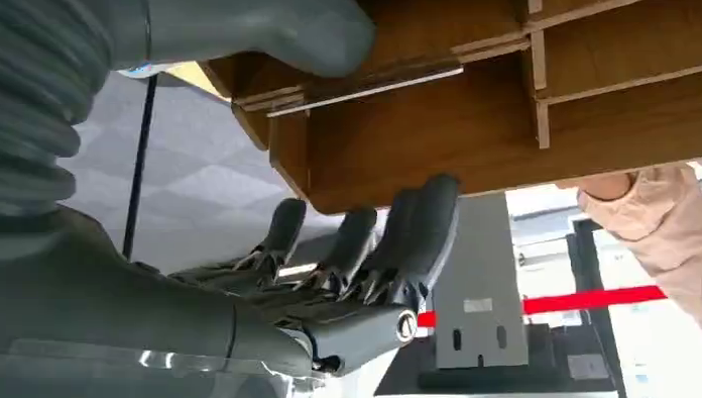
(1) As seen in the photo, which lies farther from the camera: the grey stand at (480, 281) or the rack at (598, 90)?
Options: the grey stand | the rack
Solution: the grey stand
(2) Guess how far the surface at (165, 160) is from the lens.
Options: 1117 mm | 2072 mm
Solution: 2072 mm
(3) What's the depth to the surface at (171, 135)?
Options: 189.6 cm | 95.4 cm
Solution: 189.6 cm
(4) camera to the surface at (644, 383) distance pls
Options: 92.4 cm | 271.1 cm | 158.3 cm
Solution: 271.1 cm
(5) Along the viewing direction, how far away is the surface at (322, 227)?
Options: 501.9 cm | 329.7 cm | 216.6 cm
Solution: 329.7 cm
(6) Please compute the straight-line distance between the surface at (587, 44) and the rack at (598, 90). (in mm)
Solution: 17 mm
